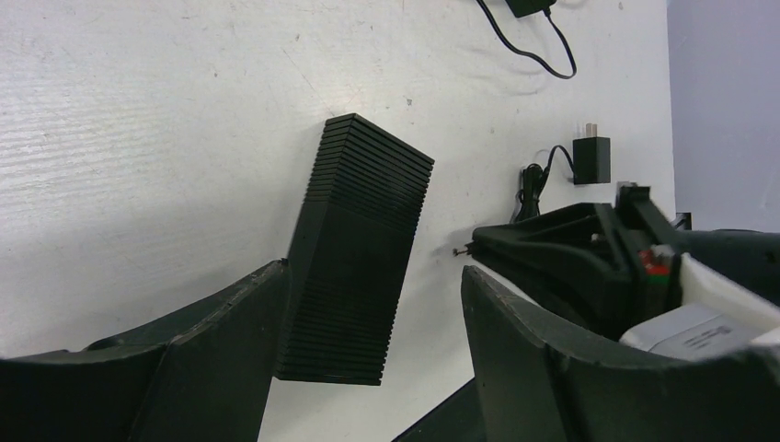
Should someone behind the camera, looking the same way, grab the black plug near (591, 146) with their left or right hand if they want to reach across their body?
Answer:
left
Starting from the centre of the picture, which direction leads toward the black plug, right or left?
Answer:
right
